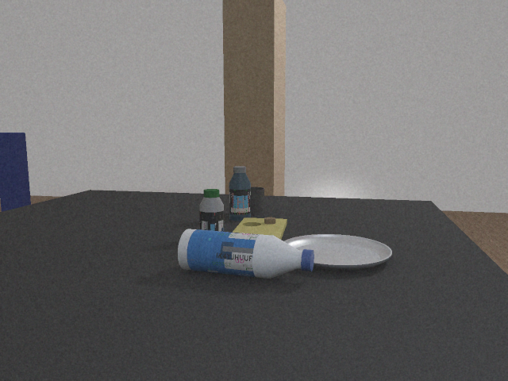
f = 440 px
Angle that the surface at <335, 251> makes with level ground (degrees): 0°
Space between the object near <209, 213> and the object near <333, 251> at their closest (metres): 0.13 metres
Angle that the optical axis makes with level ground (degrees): 9°
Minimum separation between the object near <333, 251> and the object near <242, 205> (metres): 0.23 metres
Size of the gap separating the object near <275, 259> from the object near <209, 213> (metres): 0.13 metres
